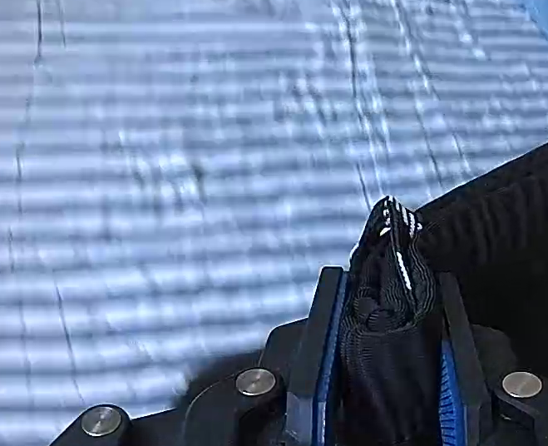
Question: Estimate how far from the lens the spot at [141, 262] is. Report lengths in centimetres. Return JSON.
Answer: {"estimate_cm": 33.6}

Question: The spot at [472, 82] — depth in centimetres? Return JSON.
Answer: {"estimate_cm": 46.7}

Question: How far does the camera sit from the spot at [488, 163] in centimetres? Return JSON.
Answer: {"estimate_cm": 42.6}

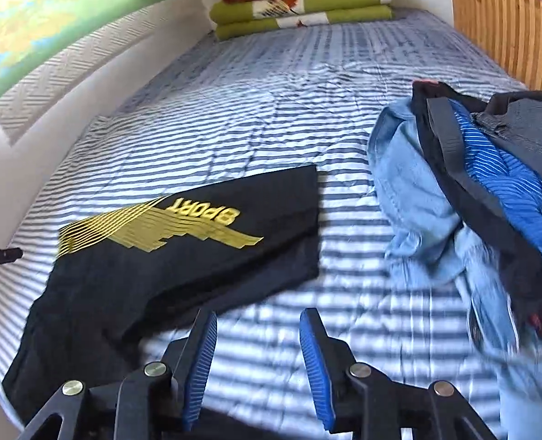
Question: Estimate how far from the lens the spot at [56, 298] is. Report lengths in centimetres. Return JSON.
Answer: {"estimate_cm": 34.6}

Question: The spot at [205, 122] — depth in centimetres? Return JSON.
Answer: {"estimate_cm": 58.2}

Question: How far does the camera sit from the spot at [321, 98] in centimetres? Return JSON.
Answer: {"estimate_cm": 51.9}

